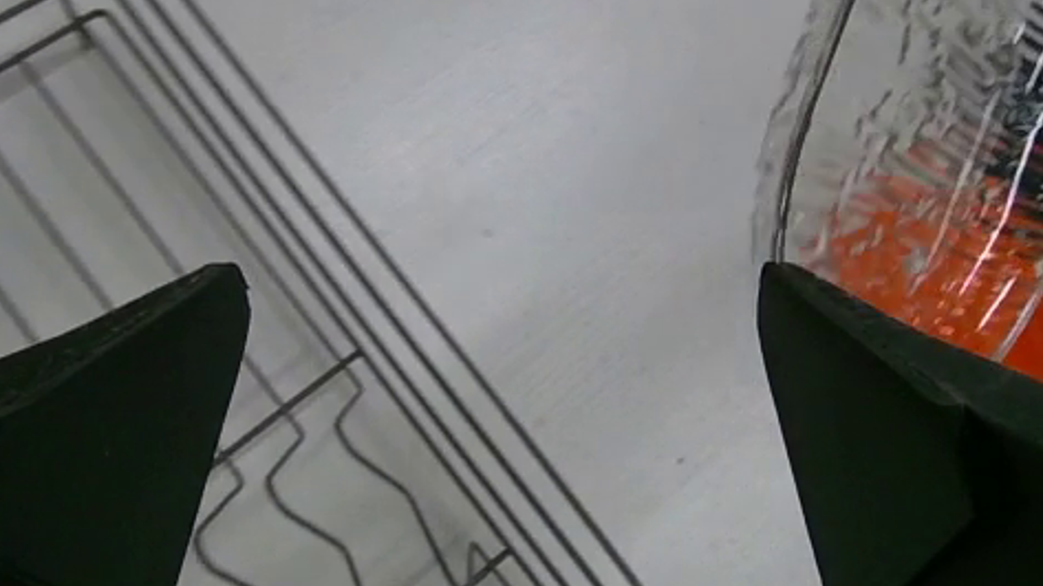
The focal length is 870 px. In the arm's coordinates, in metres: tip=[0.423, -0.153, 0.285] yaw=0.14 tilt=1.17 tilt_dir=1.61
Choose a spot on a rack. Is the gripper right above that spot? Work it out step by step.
Rack: pixel (45, 137)
Where the gripper would land: (381, 371)
Gap right in the picture ≈ -0.153 m
Gap up in the picture ≈ 0.100 m
Picture right, in the arm's axes = (cos(yaw), sin(yaw)) = (cos(0.14), sin(0.14)) = (0.990, 0.140)
Picture up, in the arm's axes = (-sin(yaw), cos(yaw)) = (-0.140, 0.990)
Move = gap right × picture right + gap up × picture up = -0.153 × (0.990, 0.140) + 0.100 × (-0.140, 0.990) = (-0.165, 0.078) m
Target = tip + move = (0.423, -0.153) + (-0.165, 0.078) = (0.258, -0.075) m
Distance to move = √((-0.165)² + 0.078²) = 0.183 m
Lined up (within 0.02 m)? 0.183 ≥ 0.02, so no
